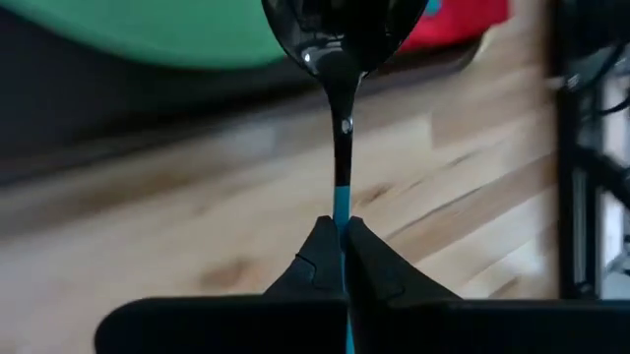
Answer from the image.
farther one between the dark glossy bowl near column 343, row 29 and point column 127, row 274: point column 127, row 274
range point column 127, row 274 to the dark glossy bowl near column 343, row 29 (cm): 18.2
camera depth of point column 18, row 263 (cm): 16.3
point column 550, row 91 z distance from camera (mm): 369
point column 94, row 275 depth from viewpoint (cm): 17.9
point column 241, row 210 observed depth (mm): 213
